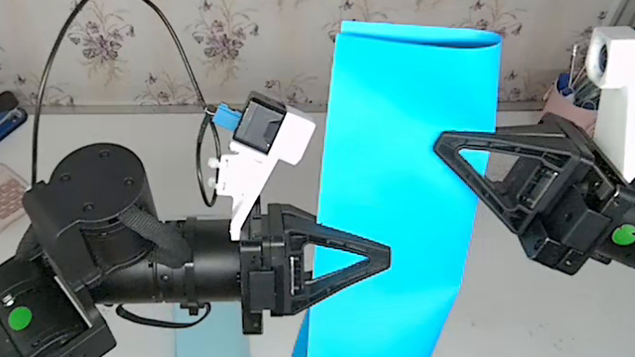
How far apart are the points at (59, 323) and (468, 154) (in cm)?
27.9
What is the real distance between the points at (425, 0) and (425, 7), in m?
0.02
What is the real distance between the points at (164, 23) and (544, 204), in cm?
26.4
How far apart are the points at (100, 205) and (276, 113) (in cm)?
12.4
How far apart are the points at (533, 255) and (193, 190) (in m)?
0.21
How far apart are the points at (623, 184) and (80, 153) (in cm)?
31.7
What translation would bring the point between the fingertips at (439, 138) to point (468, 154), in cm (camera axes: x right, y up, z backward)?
1.9, -1.0, -0.2
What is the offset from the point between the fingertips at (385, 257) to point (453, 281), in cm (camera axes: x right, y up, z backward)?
4.6, -1.6, 0.2
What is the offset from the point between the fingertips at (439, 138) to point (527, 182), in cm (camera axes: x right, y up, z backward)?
5.3, -2.8, 0.6
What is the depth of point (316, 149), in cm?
44.0
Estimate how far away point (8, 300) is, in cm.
43.0
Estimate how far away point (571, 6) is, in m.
1.12
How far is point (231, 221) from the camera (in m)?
0.44
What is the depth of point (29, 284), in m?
0.44
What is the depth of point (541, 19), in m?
1.15
